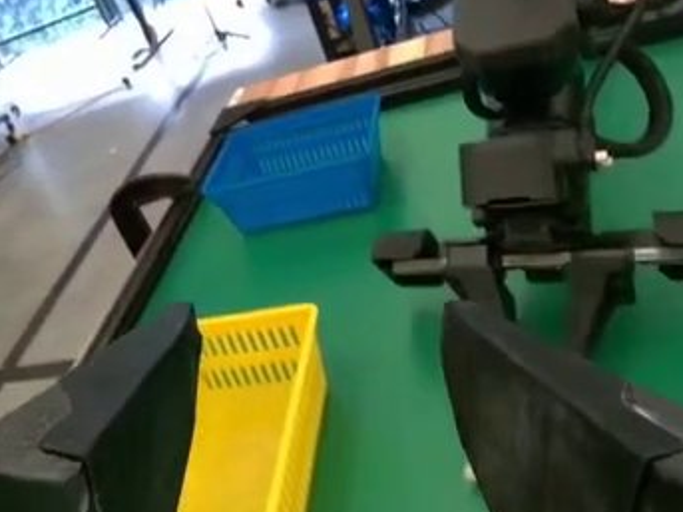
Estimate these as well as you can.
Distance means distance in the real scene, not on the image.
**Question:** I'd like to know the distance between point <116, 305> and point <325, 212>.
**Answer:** approximately 19.9 centimeters

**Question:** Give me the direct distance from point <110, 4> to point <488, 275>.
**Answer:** approximately 462.8 centimeters

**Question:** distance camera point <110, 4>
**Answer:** approximately 428.5 centimeters

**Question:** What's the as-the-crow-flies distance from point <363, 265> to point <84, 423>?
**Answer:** approximately 44.0 centimeters

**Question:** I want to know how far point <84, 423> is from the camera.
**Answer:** approximately 6.4 centimeters

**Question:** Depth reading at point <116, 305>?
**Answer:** approximately 54.2 centimeters

